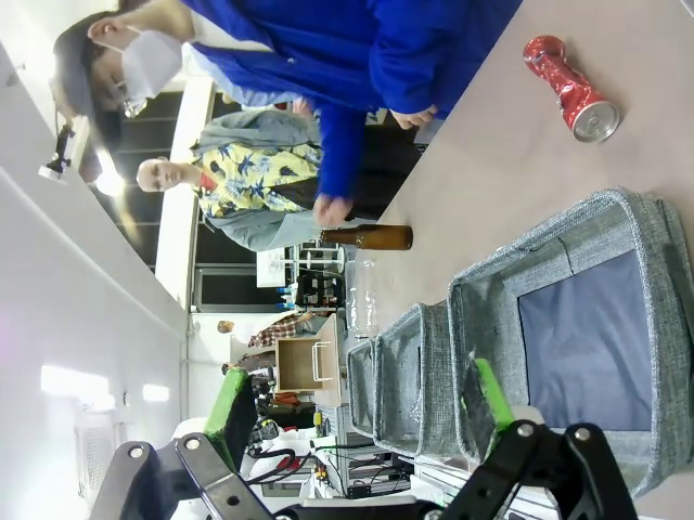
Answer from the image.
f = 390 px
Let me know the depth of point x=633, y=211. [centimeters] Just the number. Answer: 21.2
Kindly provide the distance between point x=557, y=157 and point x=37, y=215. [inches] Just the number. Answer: 102.3
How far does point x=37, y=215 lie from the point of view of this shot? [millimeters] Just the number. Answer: 1857
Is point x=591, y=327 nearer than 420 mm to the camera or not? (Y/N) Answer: Y
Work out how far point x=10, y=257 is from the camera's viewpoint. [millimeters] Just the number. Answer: 1571
